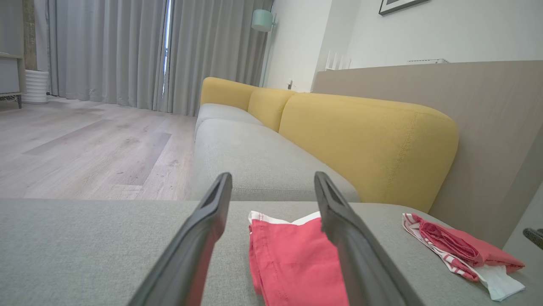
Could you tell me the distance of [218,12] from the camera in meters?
3.017

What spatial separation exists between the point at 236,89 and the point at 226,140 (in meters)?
1.931

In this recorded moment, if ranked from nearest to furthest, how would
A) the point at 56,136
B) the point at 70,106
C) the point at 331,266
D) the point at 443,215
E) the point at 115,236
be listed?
the point at 331,266 < the point at 115,236 < the point at 443,215 < the point at 56,136 < the point at 70,106

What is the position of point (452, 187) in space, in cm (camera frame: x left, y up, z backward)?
(-70.3, -9.6, -77.7)

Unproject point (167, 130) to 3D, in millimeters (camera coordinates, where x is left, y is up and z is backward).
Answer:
(1116, 348, -2236)

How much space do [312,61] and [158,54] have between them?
2359 mm

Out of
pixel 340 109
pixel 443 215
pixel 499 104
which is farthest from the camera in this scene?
pixel 340 109

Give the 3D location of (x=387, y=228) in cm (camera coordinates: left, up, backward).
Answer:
(-24.3, -13.8, -42.8)

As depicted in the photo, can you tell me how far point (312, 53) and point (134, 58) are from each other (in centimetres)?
257.8

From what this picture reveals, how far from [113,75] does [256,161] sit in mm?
3337

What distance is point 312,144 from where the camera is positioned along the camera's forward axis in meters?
1.185

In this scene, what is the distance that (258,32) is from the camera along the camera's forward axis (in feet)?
10.740

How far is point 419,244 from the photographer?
390 millimetres

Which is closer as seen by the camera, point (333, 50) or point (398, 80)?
point (398, 80)

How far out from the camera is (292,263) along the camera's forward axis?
0.754ft

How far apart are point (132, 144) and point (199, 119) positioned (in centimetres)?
55.2

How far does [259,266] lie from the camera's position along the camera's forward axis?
220 mm

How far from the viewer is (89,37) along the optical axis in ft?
8.697

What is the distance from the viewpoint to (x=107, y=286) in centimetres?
19.8

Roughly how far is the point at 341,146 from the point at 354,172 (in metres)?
0.154

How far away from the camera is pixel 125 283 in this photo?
204mm

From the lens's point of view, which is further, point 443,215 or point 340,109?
point 340,109

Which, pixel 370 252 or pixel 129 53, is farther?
pixel 129 53
